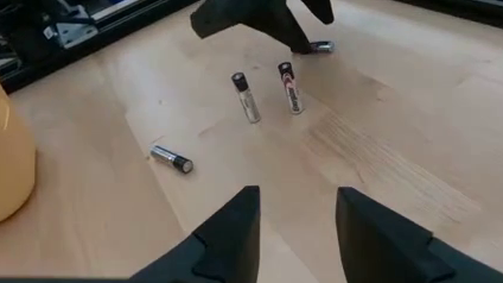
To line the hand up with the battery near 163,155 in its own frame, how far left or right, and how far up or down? It's 9.1 centimeters left and 6.9 centimeters down in the gripper's frame.
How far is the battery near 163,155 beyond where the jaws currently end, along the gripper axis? 18.0 centimeters from the fingertips.
